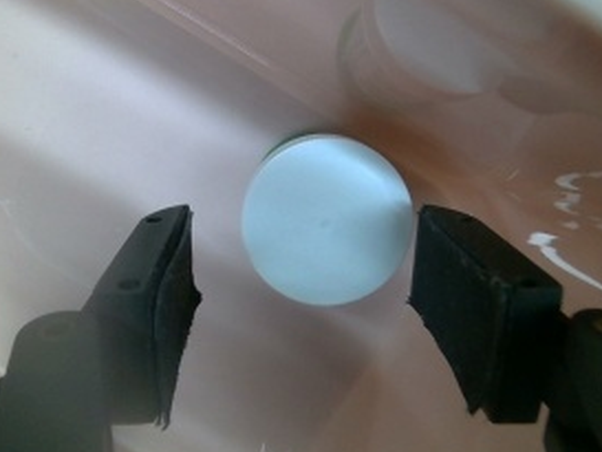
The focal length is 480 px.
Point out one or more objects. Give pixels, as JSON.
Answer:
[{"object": "white-capped jar", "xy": [325, 217]}]

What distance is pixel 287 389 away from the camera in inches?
7.06

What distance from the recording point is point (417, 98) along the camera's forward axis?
0.16 metres

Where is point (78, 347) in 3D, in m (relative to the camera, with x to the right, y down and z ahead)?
(-0.030, 0.016, 0.062)

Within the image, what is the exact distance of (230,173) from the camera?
163 millimetres

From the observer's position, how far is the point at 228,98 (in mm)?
158

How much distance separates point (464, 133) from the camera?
0.534 ft

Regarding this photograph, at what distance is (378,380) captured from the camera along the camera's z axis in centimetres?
18.0

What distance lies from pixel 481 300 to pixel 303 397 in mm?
117

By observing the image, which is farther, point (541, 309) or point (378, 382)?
point (378, 382)

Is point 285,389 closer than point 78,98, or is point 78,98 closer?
point 78,98

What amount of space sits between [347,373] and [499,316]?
11.2cm

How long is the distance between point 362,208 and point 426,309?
0.084 feet

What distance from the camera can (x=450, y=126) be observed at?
6.39 inches

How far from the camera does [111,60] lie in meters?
0.15

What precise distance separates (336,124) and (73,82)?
9.0 centimetres

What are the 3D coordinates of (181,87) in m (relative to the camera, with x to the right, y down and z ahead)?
(-0.040, -0.047, 0.157)

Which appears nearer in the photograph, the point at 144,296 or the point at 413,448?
the point at 144,296
